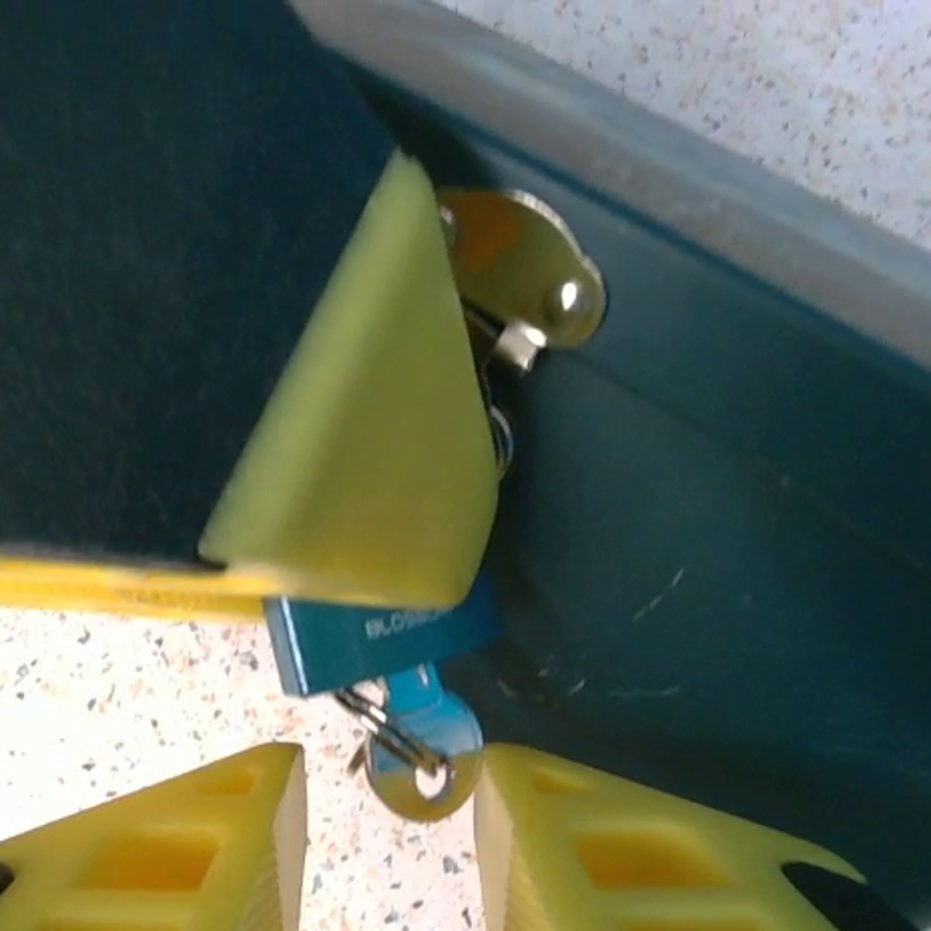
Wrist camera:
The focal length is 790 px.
Question: What is the up/down distance the TCP must travel in the tool frame to align with the brass hasp? A rough figure will do. Reply in plain English.
Answer: About 6 cm up.

Question: Quick one: fingertip distance to the tiny thin grey metal key? A rough figure will do. Reply in plain English.
Answer: My estimate: 1 cm.

Question: Is it an upward or downward move in the gripper's image to point at the small blue-bodied padlock? Reply in plain English.
Answer: Up from the camera's view.

